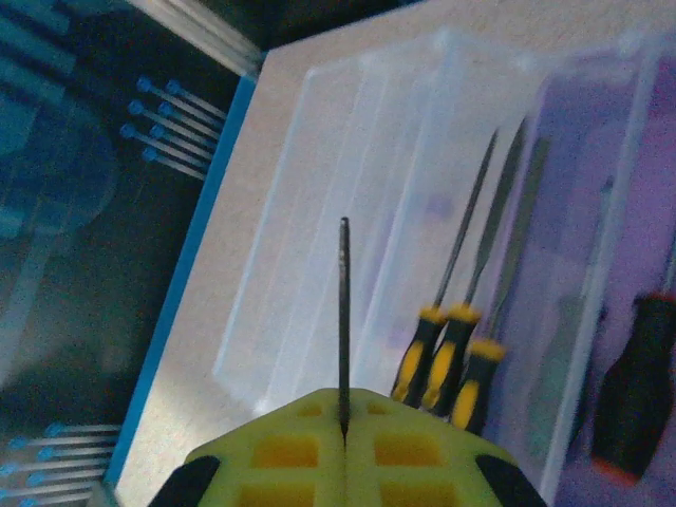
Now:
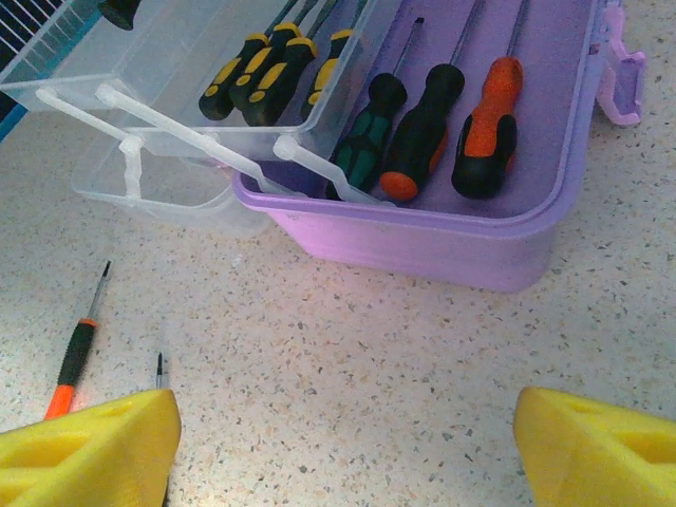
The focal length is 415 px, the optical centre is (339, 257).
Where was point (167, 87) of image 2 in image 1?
hidden
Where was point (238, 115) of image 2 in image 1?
hidden
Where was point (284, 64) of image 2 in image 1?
[476, 385]
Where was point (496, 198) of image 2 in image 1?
out of view
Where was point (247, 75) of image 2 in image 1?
[435, 390]
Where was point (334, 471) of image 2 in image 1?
out of view
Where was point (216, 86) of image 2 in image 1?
[402, 389]
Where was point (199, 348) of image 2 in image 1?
out of view
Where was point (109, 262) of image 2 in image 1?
hidden
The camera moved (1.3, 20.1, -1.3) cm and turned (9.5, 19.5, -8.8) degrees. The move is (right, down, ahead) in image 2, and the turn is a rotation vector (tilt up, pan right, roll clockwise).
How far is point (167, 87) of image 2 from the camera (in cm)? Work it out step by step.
In image 1: hidden, so can't triangulate
Depth by eye ~ 20.4 cm
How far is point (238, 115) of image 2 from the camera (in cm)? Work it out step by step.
In image 1: hidden, so can't triangulate
Depth by eye ~ 22.2 cm
